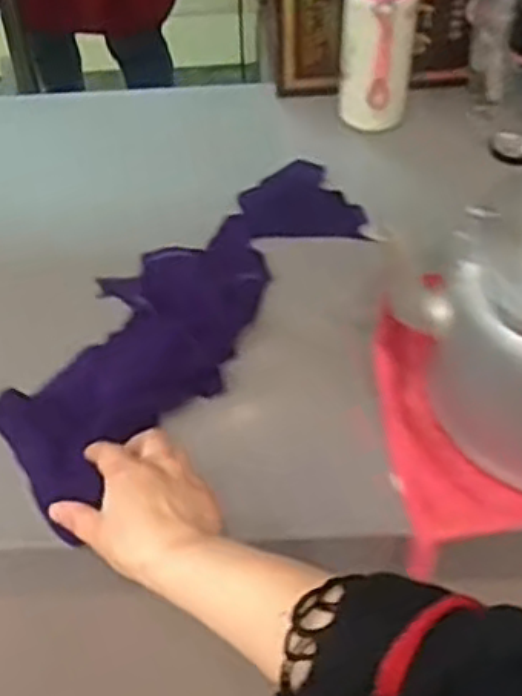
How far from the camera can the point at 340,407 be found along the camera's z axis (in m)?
0.76

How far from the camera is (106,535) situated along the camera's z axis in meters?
0.56

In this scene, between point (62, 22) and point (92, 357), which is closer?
point (92, 357)

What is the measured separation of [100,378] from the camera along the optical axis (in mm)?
755

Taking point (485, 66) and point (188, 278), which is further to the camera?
point (485, 66)

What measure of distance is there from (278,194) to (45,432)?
0.35 m

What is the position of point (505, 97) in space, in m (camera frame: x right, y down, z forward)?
(0.243, -0.249, 0.918)

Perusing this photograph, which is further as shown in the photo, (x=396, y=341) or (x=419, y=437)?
(x=396, y=341)

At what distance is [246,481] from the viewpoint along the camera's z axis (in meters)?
0.73

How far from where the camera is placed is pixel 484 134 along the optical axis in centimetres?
95.8

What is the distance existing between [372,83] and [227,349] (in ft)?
1.09

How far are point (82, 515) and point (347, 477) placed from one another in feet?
0.76

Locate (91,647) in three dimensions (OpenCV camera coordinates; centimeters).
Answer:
(-22.3, 39.4, 119.6)

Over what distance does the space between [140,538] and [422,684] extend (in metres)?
0.22

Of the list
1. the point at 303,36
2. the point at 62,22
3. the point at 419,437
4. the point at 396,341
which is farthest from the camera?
the point at 62,22

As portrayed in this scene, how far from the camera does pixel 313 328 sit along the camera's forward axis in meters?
0.81

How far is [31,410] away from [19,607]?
1.818 ft

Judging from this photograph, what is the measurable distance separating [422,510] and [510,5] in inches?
19.81

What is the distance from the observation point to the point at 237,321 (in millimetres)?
803

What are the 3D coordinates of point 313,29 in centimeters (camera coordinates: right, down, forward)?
(5.5, -33.2, 95.8)

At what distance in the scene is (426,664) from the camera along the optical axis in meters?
0.38

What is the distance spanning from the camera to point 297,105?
1.04 m

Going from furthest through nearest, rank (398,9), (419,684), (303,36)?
(303,36) → (398,9) → (419,684)
